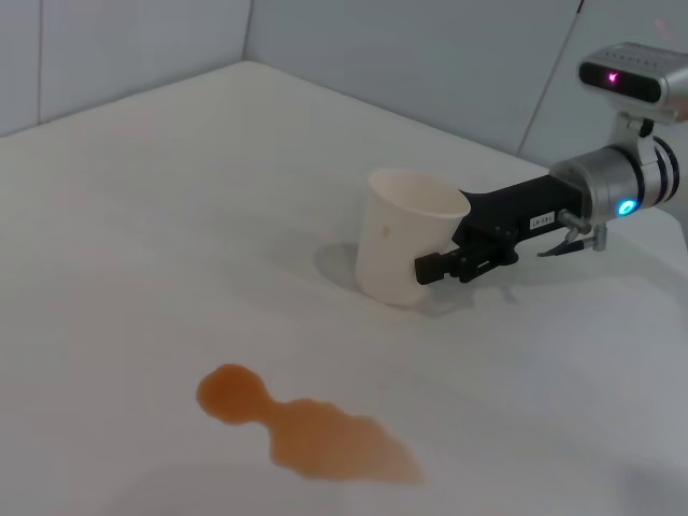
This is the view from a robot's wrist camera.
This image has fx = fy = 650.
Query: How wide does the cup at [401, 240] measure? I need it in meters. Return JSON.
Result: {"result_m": 0.064}
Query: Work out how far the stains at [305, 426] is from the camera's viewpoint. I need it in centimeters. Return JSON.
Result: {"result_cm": 35.5}
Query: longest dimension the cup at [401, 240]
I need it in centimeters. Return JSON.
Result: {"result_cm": 9.8}
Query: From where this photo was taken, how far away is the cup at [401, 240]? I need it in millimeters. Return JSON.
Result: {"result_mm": 439}
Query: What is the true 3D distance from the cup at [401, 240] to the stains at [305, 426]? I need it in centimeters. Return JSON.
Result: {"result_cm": 14.6}
